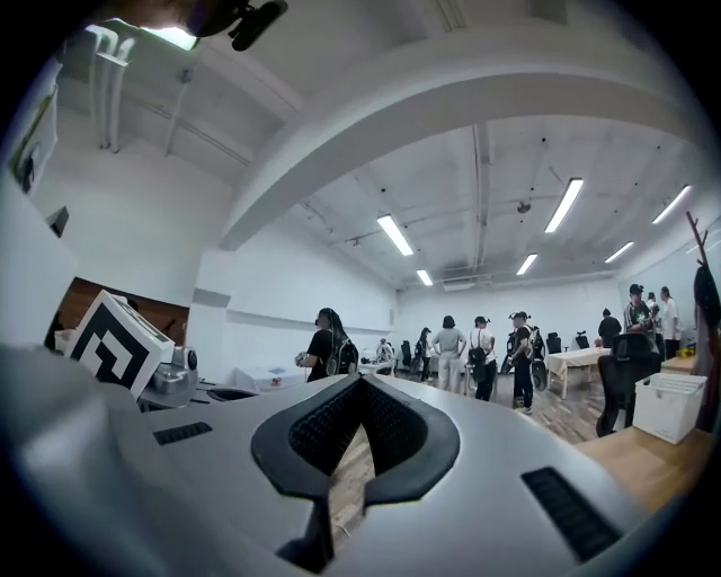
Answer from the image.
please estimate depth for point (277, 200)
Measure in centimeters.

99.3 cm

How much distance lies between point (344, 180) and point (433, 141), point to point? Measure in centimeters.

126.5 cm

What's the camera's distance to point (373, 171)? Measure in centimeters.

206.7 cm

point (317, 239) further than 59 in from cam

Yes

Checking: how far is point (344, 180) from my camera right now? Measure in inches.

82.7 in

